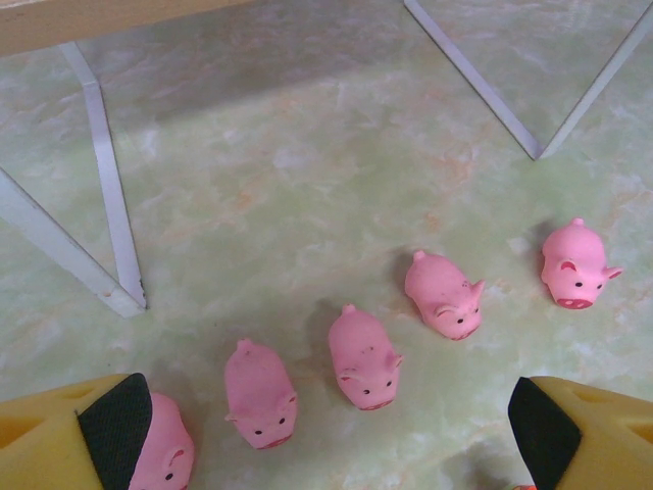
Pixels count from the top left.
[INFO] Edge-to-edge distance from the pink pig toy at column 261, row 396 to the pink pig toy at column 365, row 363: 2.0 cm
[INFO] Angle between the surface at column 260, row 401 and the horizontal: 1 deg
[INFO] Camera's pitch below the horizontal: 62 deg
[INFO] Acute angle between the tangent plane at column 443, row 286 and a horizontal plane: 7 deg
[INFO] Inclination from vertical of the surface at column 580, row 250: 83 deg
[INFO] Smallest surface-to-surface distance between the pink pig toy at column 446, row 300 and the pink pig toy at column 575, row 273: 4.4 cm
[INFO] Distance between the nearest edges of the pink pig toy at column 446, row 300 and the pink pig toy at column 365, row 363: 2.4 cm
